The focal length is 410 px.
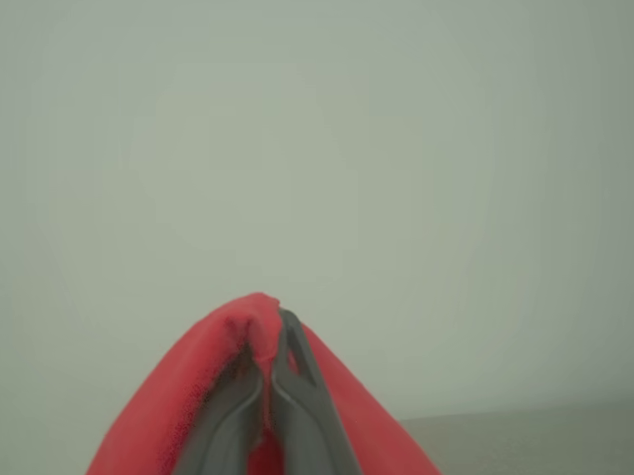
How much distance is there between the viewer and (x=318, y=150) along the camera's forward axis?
2.079ft

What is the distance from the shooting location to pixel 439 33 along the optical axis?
2.013 feet

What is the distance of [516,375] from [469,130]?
16.21 inches

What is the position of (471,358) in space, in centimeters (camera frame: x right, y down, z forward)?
(25.6, 20.4, 71.0)

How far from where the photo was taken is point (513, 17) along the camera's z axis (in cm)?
61.3

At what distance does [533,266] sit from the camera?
0.680 meters

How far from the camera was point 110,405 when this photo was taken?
674mm

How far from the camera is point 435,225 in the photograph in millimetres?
664

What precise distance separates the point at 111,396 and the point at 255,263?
0.362 m

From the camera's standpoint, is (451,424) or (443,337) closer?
(451,424)

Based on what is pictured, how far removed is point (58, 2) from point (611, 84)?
77.6cm

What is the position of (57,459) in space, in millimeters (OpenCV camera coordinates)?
(-494, 422, 681)

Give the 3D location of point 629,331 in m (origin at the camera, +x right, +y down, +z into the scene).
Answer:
(0.504, 0.155, 0.714)

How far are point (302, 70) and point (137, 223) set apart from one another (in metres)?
0.335

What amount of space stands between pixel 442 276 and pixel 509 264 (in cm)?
10.1

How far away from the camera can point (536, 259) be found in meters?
0.679

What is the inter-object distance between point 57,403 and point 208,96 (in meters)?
0.595

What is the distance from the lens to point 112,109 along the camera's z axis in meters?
0.603

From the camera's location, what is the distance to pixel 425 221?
66.2cm
